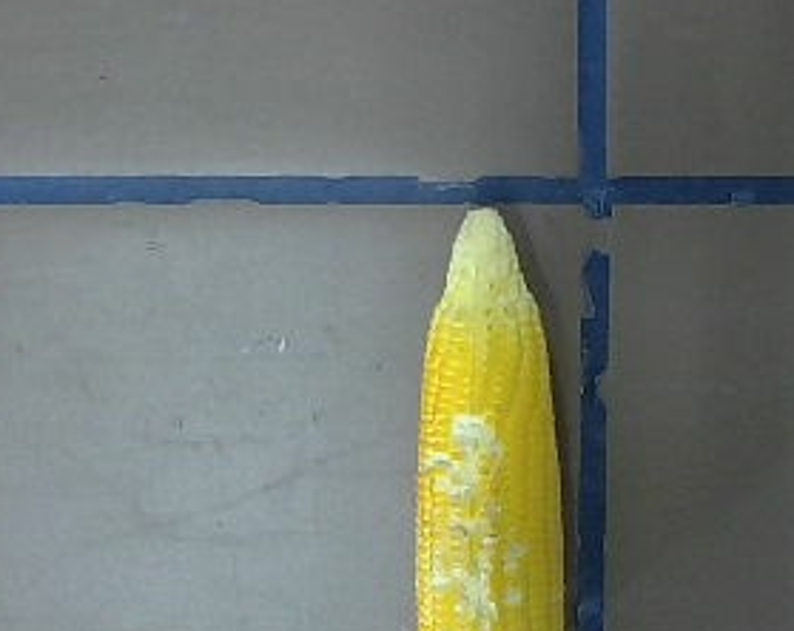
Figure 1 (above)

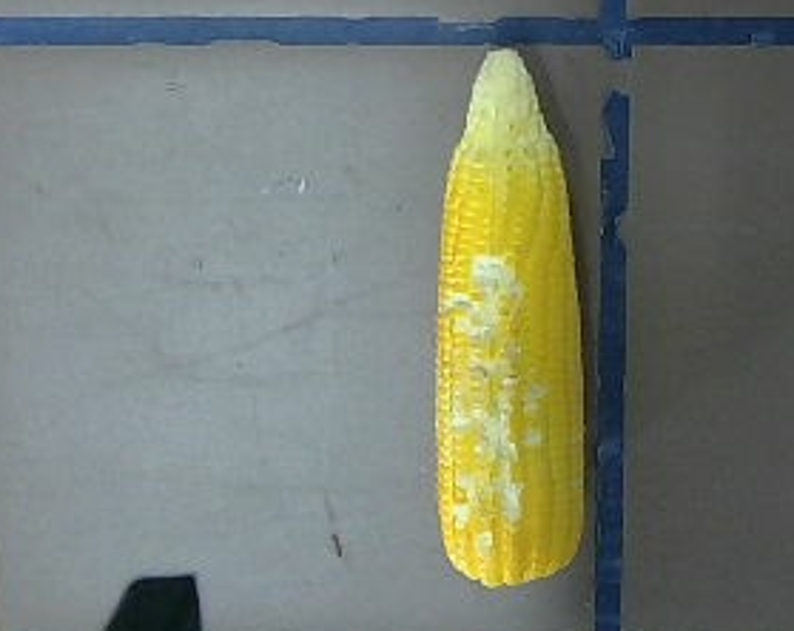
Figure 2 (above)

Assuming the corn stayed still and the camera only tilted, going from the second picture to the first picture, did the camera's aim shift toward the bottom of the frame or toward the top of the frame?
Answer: toward the top of the frame
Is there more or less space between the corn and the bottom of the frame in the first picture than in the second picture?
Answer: less
